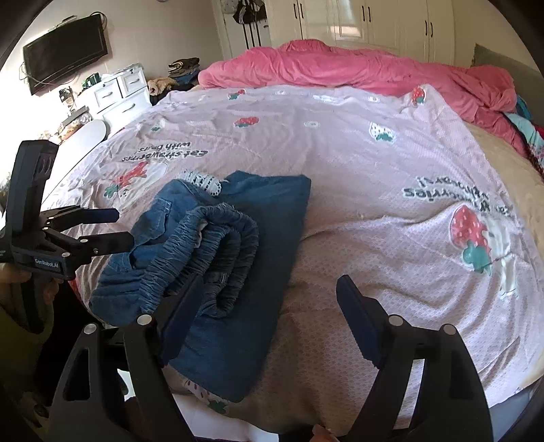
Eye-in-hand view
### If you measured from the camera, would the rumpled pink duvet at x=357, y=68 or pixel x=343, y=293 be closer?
pixel x=343, y=293

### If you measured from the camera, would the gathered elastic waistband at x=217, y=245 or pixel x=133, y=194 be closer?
the gathered elastic waistband at x=217, y=245

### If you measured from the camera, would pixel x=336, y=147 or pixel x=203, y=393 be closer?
pixel x=203, y=393

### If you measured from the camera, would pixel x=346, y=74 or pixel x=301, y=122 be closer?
pixel x=301, y=122

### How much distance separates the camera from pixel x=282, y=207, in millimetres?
around 208 mm

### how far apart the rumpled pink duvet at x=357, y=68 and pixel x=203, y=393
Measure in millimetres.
around 932 mm

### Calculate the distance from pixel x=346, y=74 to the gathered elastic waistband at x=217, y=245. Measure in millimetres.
around 781 mm

